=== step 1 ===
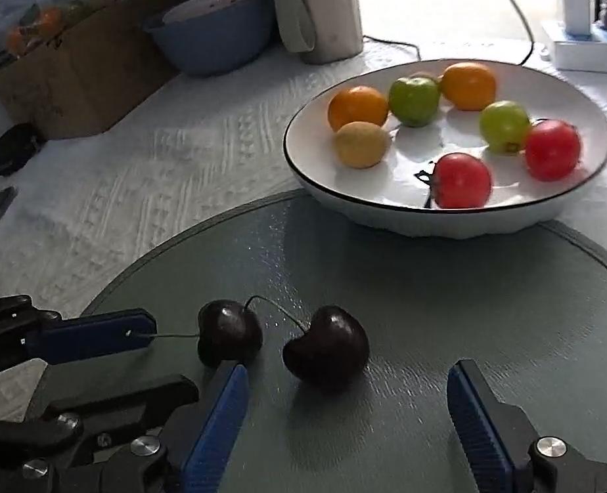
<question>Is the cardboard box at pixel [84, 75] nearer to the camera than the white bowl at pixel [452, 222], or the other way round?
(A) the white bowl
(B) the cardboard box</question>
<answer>A</answer>
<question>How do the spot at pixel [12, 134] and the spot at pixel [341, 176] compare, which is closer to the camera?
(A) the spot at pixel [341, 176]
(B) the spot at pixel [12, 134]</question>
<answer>A</answer>
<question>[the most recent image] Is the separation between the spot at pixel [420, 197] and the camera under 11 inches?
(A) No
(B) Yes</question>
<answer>B</answer>
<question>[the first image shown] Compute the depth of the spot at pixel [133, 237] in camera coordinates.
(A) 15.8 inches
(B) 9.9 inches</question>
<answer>B</answer>
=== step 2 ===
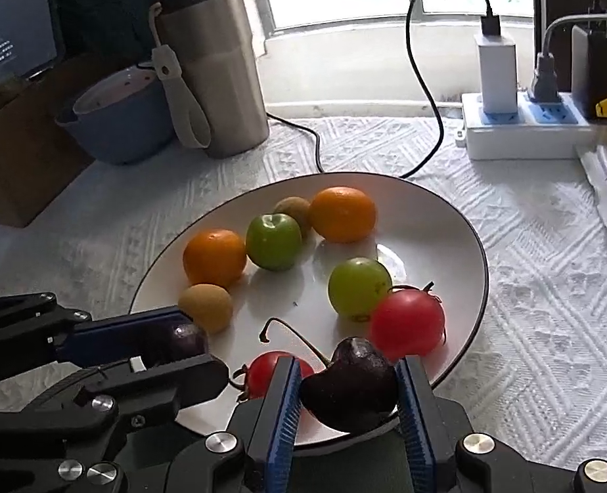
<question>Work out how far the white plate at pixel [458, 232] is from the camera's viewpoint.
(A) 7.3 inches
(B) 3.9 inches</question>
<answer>A</answer>
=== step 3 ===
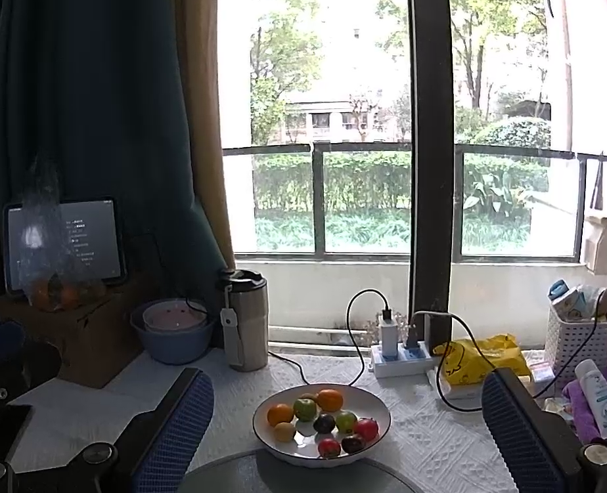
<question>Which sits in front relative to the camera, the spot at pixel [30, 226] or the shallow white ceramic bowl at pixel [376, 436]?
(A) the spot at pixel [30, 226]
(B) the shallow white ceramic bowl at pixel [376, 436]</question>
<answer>B</answer>
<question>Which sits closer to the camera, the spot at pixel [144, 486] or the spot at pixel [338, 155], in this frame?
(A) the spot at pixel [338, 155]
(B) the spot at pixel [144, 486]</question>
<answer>B</answer>
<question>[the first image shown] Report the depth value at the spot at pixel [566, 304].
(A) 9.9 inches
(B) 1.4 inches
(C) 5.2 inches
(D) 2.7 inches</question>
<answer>C</answer>
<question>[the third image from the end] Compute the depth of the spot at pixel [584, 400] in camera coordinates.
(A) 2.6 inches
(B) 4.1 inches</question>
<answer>B</answer>
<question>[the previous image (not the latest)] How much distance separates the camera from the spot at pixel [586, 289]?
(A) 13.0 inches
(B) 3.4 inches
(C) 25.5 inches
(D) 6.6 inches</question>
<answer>D</answer>
